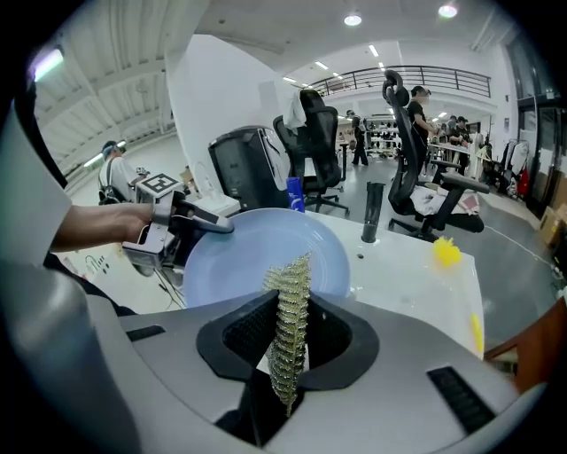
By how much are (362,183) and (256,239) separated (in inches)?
95.26

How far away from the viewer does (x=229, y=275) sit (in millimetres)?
216

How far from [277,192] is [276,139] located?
658 mm

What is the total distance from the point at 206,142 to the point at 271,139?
76.1 centimetres

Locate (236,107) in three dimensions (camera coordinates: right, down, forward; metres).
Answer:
(-0.740, -1.615, 1.399)

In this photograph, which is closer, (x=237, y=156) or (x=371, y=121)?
(x=237, y=156)

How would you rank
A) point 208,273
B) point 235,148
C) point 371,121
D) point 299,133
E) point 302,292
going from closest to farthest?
point 302,292
point 208,273
point 299,133
point 235,148
point 371,121

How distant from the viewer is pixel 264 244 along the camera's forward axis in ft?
0.849

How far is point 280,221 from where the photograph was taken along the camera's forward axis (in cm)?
27.5

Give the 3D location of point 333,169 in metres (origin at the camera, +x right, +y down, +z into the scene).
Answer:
(0.372, -0.484, 1.074)

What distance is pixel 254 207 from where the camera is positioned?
1461 millimetres

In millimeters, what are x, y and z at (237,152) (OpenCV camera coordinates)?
(-510, -718, 1155)

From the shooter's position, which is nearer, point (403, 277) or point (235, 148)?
point (403, 277)

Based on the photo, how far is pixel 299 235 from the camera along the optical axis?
26.3 centimetres

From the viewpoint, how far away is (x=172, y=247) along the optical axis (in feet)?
0.607

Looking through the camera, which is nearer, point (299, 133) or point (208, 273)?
point (208, 273)

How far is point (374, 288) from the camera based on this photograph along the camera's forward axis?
0.281 meters

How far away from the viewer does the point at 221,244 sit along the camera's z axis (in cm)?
23.2

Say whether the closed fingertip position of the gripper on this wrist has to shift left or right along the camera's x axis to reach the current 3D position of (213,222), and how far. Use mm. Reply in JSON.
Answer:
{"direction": "left", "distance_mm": 126}

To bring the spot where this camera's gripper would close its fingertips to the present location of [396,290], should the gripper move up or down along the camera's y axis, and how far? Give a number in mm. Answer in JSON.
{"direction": "down", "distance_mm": 102}

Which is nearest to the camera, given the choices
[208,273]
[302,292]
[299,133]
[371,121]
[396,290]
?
[302,292]

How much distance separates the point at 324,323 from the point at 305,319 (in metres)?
0.014

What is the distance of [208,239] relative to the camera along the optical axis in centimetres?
22.1

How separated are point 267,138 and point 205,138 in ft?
2.435

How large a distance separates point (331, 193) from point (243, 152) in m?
1.216

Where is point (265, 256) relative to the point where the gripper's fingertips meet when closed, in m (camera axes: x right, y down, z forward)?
(-0.040, 0.005, 0.141)

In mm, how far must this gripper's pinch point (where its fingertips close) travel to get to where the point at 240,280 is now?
142
